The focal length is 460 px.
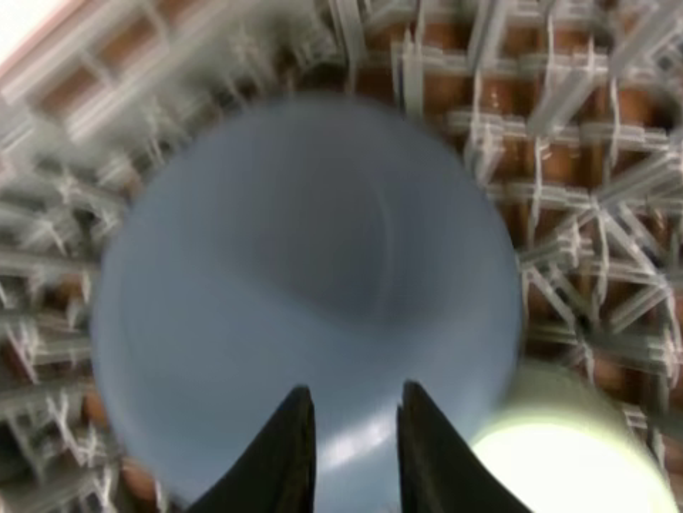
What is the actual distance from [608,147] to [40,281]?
1.160 ft

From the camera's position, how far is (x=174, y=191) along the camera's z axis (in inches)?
8.04

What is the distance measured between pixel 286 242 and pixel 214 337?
4.5 cm

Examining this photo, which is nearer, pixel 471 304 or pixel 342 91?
pixel 471 304

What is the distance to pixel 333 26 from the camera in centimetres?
28.2

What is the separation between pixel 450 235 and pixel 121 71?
198 millimetres

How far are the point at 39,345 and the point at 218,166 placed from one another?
0.386ft

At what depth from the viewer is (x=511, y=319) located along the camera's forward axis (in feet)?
0.579

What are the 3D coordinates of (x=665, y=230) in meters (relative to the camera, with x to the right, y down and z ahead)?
(0.176, -0.014, 0.247)

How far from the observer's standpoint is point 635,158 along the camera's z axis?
253 mm

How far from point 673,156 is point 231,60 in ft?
0.844

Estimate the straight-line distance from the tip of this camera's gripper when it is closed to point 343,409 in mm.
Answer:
68

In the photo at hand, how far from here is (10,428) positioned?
0.286 metres

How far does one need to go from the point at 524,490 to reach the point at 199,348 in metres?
0.130

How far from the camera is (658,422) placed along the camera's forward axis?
0.231 meters

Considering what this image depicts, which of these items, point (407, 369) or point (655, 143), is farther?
point (655, 143)

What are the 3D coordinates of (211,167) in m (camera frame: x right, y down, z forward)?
(-0.057, -0.039, 0.202)

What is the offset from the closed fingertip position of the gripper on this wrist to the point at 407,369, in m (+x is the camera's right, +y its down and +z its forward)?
(0.022, 0.005, 0.066)

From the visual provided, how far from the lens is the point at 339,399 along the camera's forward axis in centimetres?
16.1

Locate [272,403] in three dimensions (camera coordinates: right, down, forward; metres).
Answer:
(-0.025, 0.053, 0.165)

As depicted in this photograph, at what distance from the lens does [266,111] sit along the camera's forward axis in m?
0.206

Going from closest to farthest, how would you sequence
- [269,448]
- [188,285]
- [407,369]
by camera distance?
[269,448]
[407,369]
[188,285]

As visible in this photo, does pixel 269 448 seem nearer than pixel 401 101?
Yes

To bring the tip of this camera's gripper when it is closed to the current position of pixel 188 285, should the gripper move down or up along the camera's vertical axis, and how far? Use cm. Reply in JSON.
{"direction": "up", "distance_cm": 2.3}

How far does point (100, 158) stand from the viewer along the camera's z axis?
282mm

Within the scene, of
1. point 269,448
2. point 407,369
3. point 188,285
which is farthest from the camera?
point 188,285

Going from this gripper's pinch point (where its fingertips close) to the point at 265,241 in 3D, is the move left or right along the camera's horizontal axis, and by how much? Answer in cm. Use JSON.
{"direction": "left", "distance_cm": 3.1}
